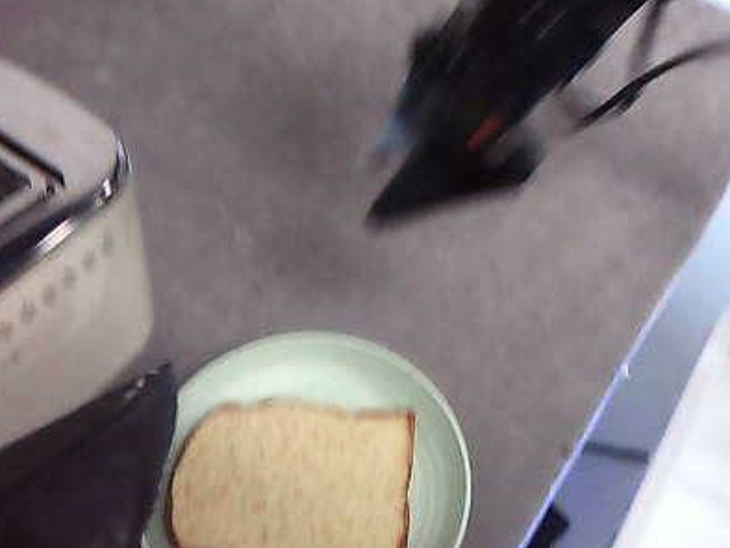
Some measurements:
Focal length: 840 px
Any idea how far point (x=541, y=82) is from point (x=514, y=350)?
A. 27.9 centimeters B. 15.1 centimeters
A.
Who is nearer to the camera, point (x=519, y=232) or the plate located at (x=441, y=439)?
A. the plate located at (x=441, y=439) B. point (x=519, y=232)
A.
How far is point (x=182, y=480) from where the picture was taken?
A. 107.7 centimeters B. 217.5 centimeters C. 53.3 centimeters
C.
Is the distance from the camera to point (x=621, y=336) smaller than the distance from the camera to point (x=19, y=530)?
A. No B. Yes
A.
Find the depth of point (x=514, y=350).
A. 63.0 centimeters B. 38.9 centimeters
A.
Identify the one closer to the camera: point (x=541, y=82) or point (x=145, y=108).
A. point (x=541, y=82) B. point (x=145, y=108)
A.
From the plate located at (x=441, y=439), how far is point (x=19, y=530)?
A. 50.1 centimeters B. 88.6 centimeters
A.
